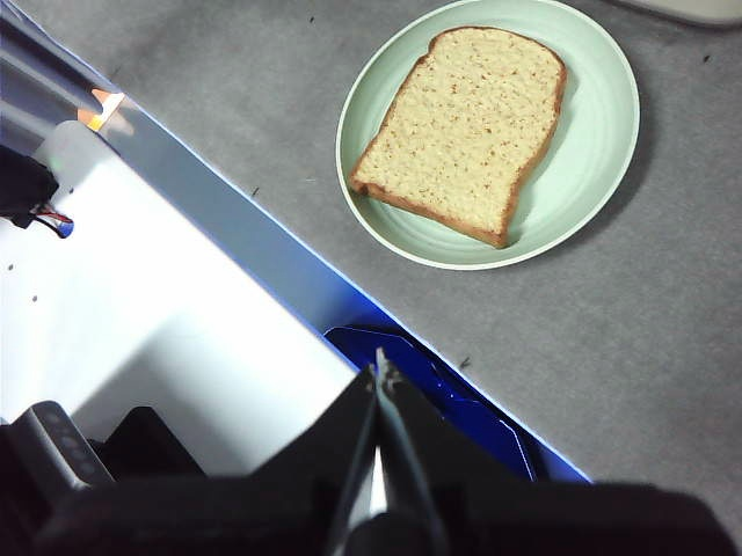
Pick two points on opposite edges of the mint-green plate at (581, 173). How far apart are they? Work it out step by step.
Actual size ≈ 19.6 cm
Edges: (337, 134), (637, 134)
Size in the image = 637 - 337 = 300 px
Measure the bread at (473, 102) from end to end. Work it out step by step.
Actual size ≈ 14.4 cm
Edges: (425, 215), (505, 30)
Size in the image = √((505 - 425)² + (215 - 30)²) = 202 px
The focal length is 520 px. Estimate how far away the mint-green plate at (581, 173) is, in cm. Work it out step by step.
Distance from the camera = focal length · actual size / size in the image = 520 · 19.6 / 300 = 34.0 cm
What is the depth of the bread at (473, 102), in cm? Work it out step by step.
Distance from the camera = focal length · actual size / size in the image = 520 · 14.4 / 202 = 37.1 cm
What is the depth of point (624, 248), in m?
0.322
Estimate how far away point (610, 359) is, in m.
0.309
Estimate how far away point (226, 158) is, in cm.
44.0
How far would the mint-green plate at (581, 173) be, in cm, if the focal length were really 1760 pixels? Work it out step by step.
Distance from the camera = focal length · actual size / size in the image = 1760 · 19.6 / 300 = 115.0 cm
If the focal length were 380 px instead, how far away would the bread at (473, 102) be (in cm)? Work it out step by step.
Distance from the camera = focal length · actual size / size in the image = 380 · 14.4 / 202 = 27.1 cm
